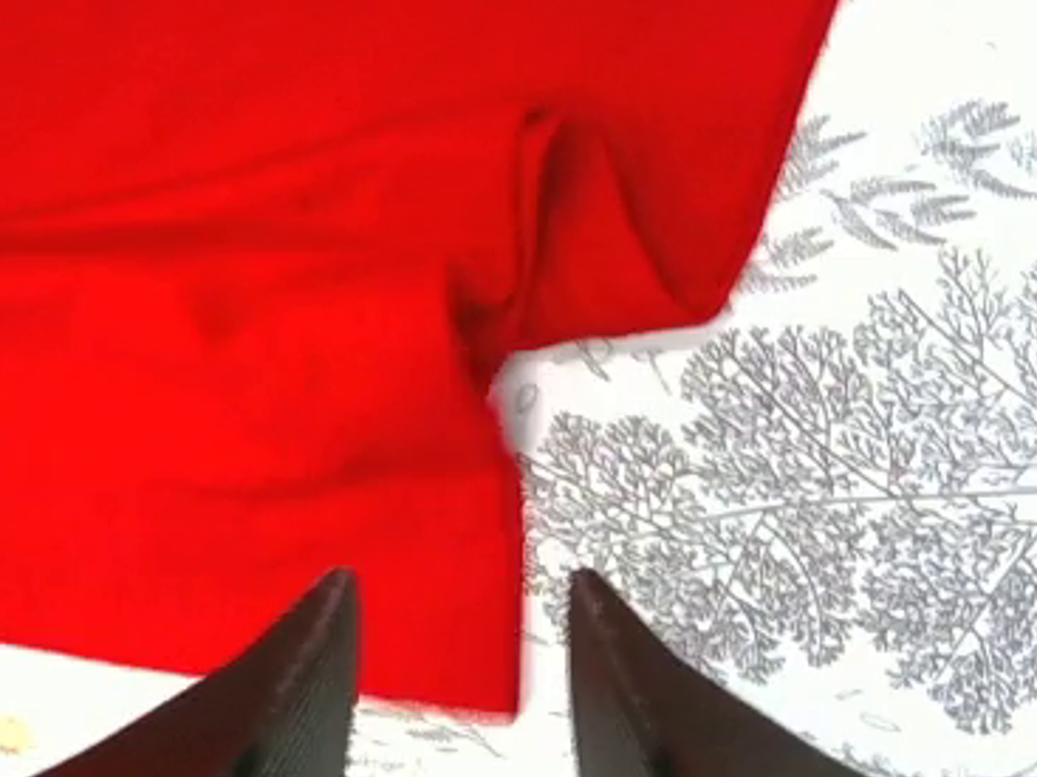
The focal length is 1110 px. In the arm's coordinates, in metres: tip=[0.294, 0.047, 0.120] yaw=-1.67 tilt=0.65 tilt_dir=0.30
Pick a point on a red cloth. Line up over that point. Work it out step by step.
Red cloth: at (89, 156)
Spot straight below the gripper: (603, 413)
Error right in the picture ≈ -0.122 m
Error up in the picture ≈ 0.055 m
Picture right, in the arm's axes = (cos(yaw), sin(yaw)) = (cos(-1.67), sin(-1.67)) = (-0.099, -0.995)
Picture up, in the arm's axes = (-sin(yaw), cos(yaw)) = (0.995, -0.099)
Move = error right * picture right + error up * picture up = -0.122 * (-0.099, -0.995) + 0.055 * (0.995, -0.099) = (0.067, 0.116) m
Goal = tip + move = (0.294, 0.047) + (0.067, 0.116) = (0.361, 0.163) m
Distance to move = sqrt(0.067^2 + 0.116^2) = 0.134 m
Lined up before the move (within 0.02 m)? 0.134 >= 0.02, so no
